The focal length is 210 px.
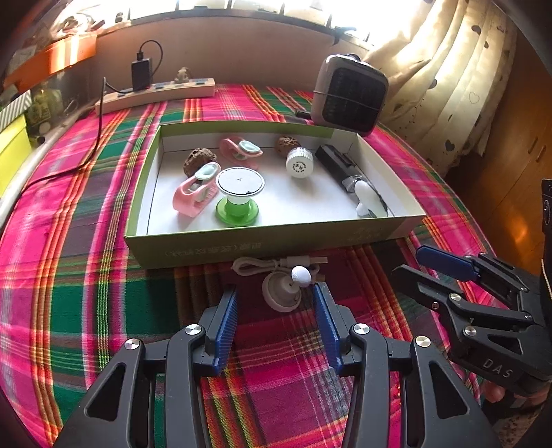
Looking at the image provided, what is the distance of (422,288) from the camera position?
10.3cm

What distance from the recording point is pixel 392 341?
6.8cm

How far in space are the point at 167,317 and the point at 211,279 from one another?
3.8 centimetres

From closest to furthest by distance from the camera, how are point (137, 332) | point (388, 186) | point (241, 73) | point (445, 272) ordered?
point (137, 332), point (445, 272), point (388, 186), point (241, 73)

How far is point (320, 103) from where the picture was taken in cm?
27.5

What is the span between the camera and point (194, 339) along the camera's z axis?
0.070m

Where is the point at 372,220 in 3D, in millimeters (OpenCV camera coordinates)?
(70, -10, 142)

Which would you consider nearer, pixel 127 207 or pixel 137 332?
pixel 137 332

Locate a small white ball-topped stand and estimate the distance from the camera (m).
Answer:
(281, 293), 0.116 m

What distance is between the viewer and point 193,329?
0.076m

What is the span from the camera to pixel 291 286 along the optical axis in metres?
0.118

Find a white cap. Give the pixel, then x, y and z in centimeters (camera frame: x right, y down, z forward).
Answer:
(299, 163), at (2.3, -6.8, 19.4)

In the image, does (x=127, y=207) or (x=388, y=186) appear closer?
(x=127, y=207)

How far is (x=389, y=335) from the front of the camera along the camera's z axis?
0.127 metres

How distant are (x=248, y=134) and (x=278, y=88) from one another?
37.0 cm

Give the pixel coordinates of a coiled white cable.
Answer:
[255, 265]

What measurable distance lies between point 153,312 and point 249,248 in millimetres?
74

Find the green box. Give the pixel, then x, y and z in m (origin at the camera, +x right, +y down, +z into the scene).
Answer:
[242,250], at (-0.021, 0.010, 0.129)

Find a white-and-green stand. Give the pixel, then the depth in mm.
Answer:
(238, 196), 132 mm

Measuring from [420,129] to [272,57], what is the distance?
56.8 centimetres

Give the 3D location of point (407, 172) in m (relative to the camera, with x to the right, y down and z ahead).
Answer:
(0.219, -0.103, 0.296)

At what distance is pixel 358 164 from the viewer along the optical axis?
0.252 m
